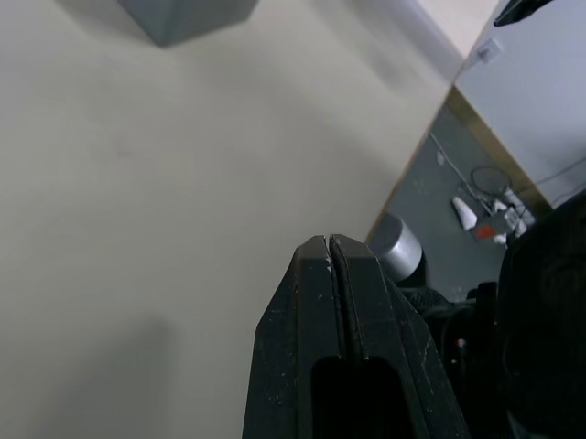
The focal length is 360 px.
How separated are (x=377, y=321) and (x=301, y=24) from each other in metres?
0.266

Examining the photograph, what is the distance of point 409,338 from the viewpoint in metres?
0.062

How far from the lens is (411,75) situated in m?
0.338

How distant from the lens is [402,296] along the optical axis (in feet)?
0.230

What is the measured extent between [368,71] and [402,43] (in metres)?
0.091

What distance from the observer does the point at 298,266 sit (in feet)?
0.238

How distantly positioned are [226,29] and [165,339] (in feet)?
0.596

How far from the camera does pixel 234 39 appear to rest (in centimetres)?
21.6

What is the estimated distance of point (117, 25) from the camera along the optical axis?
0.583 feet

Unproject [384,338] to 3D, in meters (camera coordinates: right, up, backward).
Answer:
(0.015, -0.020, -0.060)

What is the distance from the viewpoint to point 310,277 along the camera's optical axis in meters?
0.069

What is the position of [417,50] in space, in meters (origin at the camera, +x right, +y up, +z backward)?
(0.129, 0.172, -0.369)

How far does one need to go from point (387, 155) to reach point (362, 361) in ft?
0.724

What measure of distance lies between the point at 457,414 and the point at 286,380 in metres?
0.027

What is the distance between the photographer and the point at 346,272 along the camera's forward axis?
0.239 ft

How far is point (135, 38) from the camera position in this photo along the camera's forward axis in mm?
180

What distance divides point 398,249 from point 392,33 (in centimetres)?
23.3

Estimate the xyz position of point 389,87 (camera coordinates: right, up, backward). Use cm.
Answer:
(8.3, 11.1, -30.6)

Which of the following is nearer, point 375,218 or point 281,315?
point 281,315
